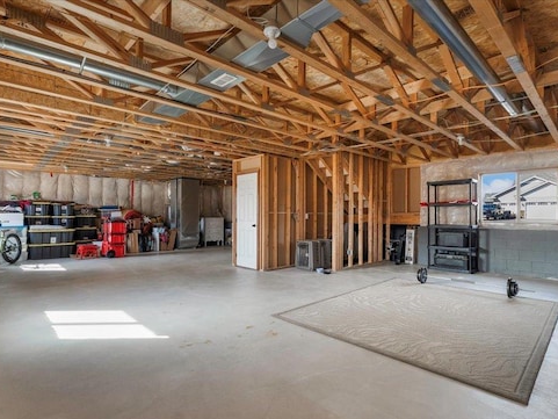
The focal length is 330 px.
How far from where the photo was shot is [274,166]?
7532mm

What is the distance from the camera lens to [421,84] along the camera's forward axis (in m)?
3.76

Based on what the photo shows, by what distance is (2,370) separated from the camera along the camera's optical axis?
2757mm

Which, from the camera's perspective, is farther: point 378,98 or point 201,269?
point 201,269

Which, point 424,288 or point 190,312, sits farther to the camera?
point 424,288

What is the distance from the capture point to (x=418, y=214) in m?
8.25

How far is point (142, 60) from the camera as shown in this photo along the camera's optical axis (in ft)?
10.3

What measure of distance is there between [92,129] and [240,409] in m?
5.36

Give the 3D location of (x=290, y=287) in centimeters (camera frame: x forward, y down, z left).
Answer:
(551, 131, -22)

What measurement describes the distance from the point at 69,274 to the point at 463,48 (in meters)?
7.85

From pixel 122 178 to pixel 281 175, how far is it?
754 cm

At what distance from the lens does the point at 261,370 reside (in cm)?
258

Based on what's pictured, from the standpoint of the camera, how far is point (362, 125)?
4954 millimetres

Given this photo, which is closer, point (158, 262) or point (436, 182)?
point (436, 182)

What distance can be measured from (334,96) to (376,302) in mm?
3058

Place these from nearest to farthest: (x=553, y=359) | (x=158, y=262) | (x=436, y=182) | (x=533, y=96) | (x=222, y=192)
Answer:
(x=553, y=359)
(x=533, y=96)
(x=436, y=182)
(x=158, y=262)
(x=222, y=192)

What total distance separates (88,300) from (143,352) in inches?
94.2

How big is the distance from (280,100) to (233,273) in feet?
12.3

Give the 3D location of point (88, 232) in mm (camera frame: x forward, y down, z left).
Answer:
(11232, 753, 6104)

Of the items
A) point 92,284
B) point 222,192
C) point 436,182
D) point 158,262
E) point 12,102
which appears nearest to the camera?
point 12,102

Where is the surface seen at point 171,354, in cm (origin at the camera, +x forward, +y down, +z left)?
(295, 127, 93)

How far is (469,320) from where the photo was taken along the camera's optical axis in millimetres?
3574

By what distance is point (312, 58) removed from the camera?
9.06ft
